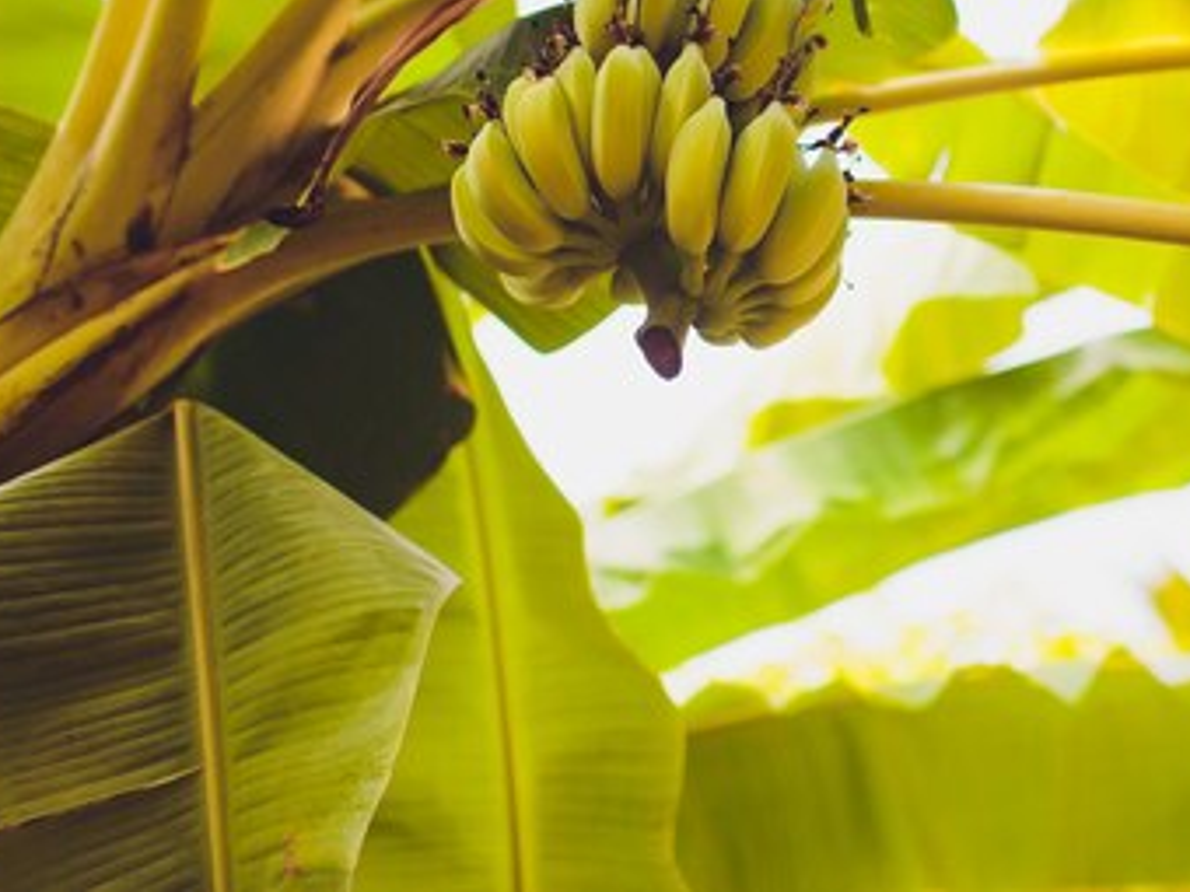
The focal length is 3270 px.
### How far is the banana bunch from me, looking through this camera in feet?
8.6

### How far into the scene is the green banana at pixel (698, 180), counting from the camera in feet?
8.4

